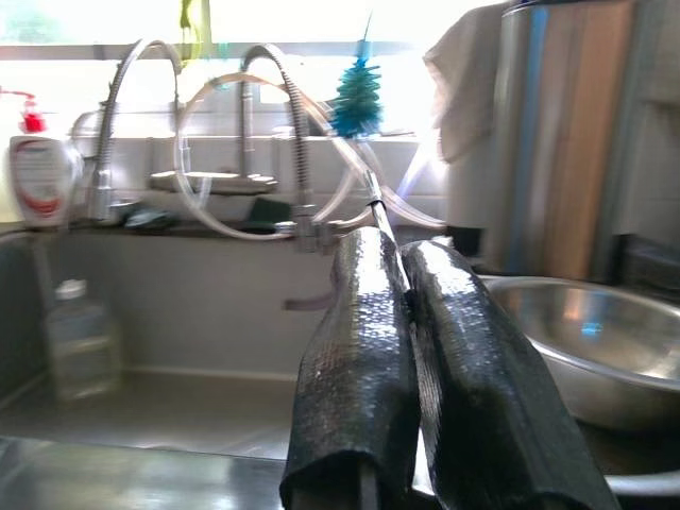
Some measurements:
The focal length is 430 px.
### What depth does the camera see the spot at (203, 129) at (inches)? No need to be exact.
25 inches.

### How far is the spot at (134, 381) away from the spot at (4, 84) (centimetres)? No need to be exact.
Approximately 48 centimetres.

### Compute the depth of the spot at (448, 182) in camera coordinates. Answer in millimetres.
That's 488 millimetres.

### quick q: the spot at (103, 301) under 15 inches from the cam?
No

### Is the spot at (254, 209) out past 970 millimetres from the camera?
No

